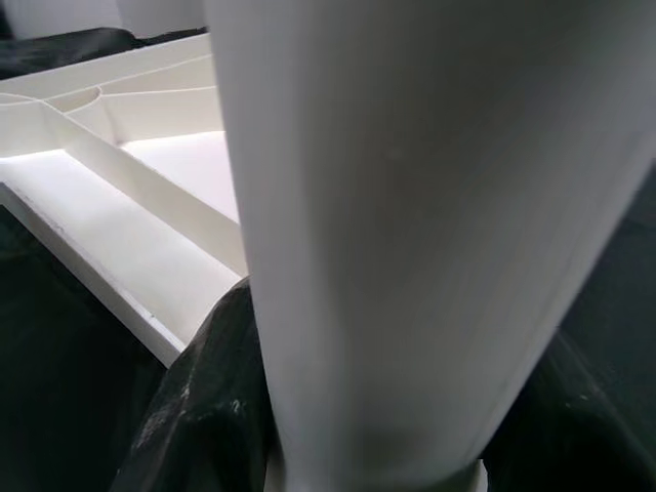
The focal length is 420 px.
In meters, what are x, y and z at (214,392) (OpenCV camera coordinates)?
(-0.015, 0.021, 0.056)

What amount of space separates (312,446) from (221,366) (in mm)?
18

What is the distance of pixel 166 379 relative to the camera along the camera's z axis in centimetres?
6.1

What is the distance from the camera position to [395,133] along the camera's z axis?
4.6 centimetres

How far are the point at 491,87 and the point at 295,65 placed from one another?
2.1cm

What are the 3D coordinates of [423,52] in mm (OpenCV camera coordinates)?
(9, -19, 41)

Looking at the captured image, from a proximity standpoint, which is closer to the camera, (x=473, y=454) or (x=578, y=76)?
(x=578, y=76)

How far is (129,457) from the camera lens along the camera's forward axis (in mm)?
54

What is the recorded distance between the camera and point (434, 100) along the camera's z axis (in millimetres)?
43

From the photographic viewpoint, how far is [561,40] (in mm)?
38

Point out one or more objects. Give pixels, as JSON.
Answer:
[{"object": "leg", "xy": [431, 226]}]

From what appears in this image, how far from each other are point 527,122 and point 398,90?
0.56 inches

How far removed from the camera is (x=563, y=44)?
0.127ft

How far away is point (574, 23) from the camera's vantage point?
3.8 centimetres

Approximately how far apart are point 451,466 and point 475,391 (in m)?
0.015

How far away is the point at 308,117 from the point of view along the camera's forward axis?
4.7 centimetres
